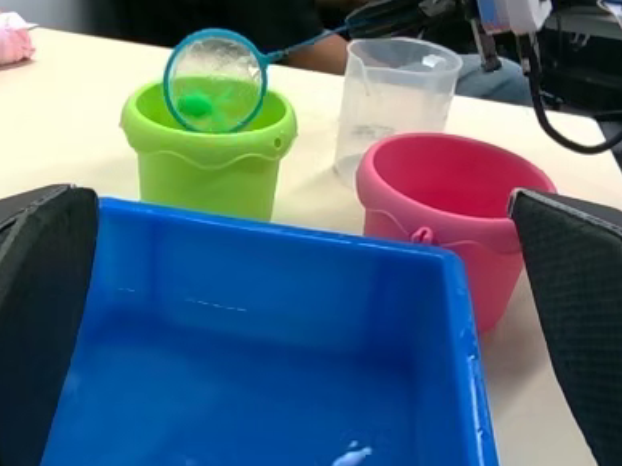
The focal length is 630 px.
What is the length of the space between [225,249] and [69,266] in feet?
0.736

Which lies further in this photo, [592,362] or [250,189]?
[250,189]

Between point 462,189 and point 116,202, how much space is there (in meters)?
0.216

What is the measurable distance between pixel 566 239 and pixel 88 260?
0.070m

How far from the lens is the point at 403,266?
30.2cm

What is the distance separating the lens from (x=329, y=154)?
22.16 inches

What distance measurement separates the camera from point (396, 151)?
15.06 inches

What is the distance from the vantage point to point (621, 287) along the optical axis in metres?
0.074

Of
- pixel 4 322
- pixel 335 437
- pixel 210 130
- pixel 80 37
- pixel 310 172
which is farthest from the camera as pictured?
pixel 80 37

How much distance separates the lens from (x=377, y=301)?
1.029 ft

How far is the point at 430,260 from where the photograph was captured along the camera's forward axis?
0.298 m

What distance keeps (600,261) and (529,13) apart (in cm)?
32.3

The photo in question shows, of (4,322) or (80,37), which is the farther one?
(80,37)

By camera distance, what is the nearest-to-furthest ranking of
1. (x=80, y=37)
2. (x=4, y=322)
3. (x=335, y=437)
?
(x=4, y=322) → (x=335, y=437) → (x=80, y=37)

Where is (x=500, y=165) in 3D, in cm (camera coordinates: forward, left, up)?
(38.4, -11.3, 4.1)

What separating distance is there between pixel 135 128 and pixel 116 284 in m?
0.091

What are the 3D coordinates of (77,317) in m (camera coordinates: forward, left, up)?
(0.093, 0.035, -0.012)

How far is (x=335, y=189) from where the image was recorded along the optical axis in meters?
0.510

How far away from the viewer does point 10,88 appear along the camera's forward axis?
63.4 cm

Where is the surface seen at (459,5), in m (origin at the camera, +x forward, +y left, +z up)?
(0.392, -0.093, 0.144)

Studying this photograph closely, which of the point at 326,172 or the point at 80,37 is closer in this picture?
the point at 326,172

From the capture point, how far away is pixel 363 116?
47.1 centimetres

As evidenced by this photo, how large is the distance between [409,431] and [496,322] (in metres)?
0.100
